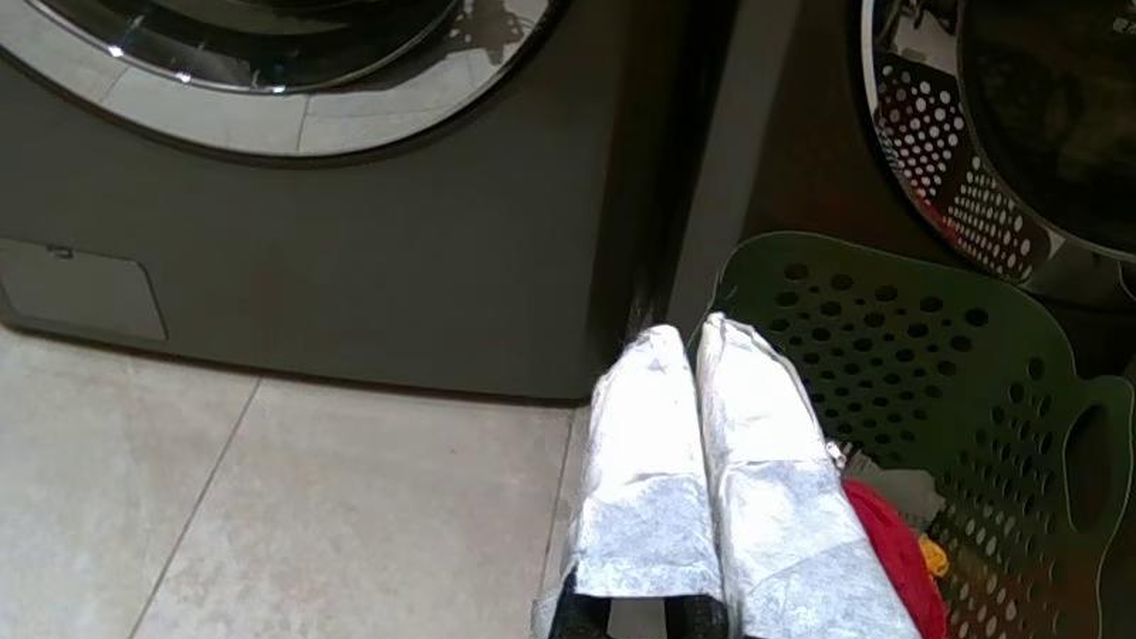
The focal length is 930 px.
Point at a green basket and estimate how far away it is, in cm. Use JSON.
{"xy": [926, 348], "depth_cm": 84.1}
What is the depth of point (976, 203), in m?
0.733
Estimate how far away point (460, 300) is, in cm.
90.7
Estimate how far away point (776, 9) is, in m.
0.663
